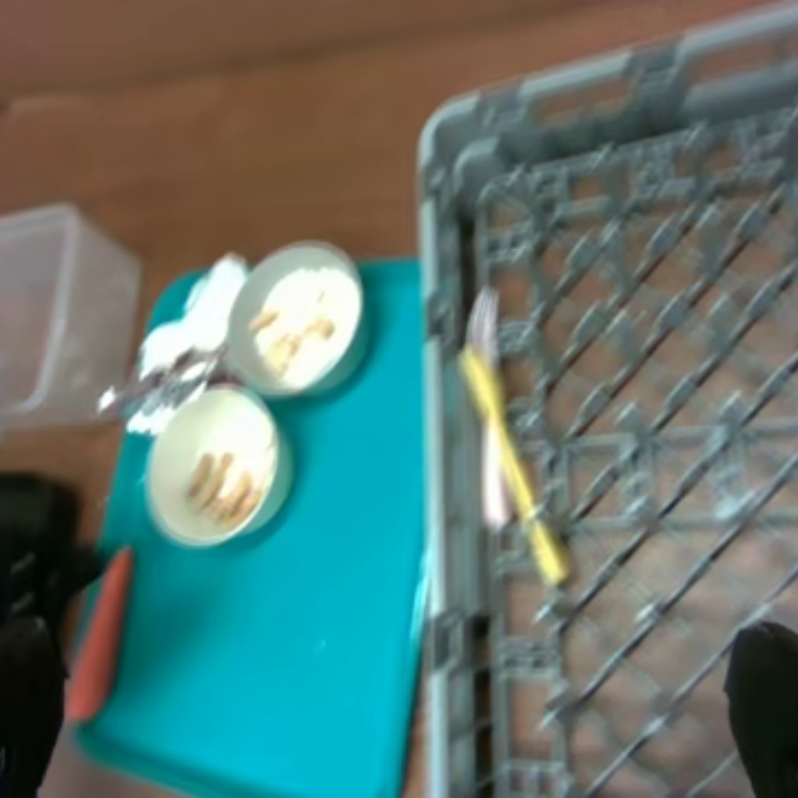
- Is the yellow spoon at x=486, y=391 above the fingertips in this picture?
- yes
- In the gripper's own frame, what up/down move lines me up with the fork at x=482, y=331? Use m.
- down: 0.093 m
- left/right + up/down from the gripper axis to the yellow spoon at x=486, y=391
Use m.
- right: 0.056 m; down: 0.116 m
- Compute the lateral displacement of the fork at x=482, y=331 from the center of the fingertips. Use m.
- right: 0.057 m
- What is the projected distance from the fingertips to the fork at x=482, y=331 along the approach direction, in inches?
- 15.5 in
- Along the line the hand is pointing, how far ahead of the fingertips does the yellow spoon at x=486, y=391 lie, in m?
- 0.344 m
